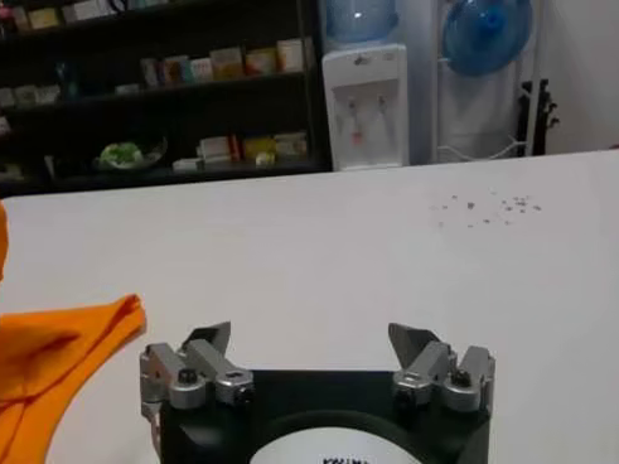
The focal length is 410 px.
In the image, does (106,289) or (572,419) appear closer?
(572,419)

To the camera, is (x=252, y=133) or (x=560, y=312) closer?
(x=560, y=312)

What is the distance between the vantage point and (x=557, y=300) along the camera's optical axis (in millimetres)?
337

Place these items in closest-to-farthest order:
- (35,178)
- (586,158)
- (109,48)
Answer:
(586,158)
(109,48)
(35,178)

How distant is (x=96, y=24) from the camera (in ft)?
5.663

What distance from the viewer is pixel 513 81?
174.4 cm

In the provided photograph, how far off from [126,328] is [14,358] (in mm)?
91

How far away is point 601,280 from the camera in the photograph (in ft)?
1.151

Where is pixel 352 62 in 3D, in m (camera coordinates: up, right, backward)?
(0.596, 0.149, -1.460)

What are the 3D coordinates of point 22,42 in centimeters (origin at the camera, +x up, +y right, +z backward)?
(97.1, -147.3, -203.3)

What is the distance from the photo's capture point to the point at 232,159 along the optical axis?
197.9 cm

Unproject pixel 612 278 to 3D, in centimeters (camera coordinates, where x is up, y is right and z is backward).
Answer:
(-3.8, 25.1, -35.2)

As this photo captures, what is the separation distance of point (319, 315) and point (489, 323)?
13.5 centimetres

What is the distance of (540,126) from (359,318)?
1.686m

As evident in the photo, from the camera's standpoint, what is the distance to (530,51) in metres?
1.623

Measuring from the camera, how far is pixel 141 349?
1.133 ft

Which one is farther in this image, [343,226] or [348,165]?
[348,165]

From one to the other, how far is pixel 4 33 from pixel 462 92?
6.802 ft

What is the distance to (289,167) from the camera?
177.3cm

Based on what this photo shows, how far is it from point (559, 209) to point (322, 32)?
1541mm

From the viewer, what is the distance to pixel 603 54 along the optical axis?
165.3cm

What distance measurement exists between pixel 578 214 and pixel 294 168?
1.390m

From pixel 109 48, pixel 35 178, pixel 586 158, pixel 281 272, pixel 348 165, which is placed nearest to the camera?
pixel 281 272
